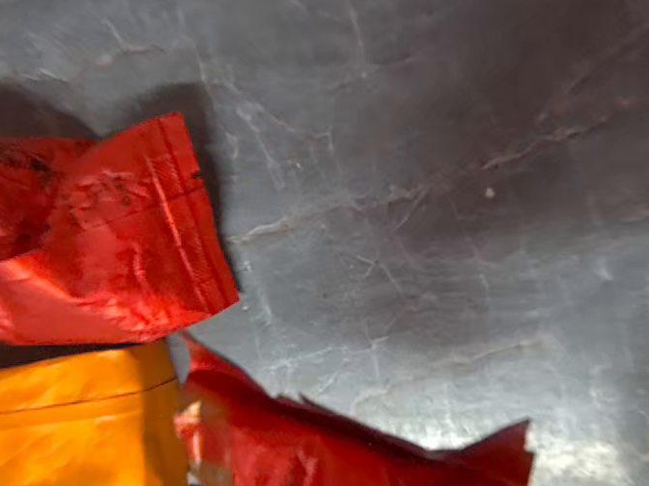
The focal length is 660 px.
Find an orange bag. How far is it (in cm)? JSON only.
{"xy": [29, 461], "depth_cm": 19.4}
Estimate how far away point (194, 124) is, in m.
0.193
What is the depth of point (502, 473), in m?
0.093
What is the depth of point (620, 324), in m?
0.181
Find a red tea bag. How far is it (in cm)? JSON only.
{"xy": [75, 249], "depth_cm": 17.2}
